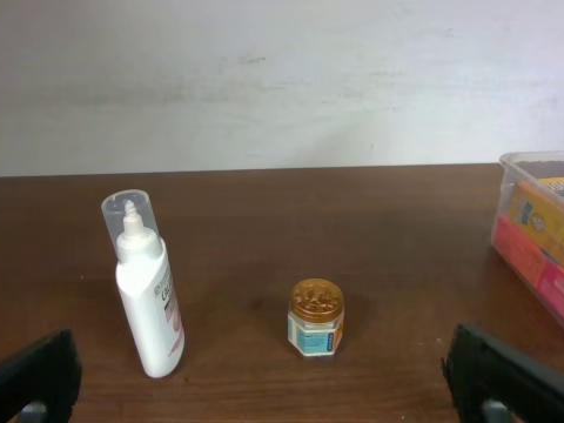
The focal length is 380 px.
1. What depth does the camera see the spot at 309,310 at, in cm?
Around 28.0cm.
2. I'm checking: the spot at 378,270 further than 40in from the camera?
No.
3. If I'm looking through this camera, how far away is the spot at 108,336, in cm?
Around 32.2cm.
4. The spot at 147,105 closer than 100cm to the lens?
Yes.
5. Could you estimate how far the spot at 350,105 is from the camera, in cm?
Around 57.8cm.
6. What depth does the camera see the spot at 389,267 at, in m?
Around 0.400m.
